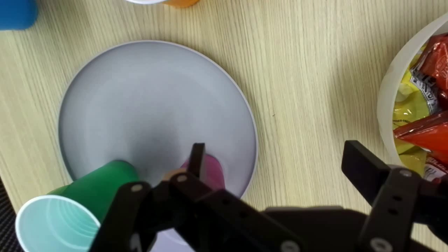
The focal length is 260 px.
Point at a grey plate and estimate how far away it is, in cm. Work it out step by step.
Position in the image: (154, 100)
Edges: (61, 104), (254, 124)
Size in pixels = sqrt((254 - 61)^2 + (124 - 104)^2) = 194 px
Actual size ≈ 25.1 cm
Distance from the camera = focal length * actual size / size in pixels = 260 * 25.1 / 194 = 33.6 cm
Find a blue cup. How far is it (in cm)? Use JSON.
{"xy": [18, 9], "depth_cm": 28.5}
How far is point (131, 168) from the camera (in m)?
0.345
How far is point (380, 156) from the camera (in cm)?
32.8
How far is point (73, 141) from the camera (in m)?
0.346
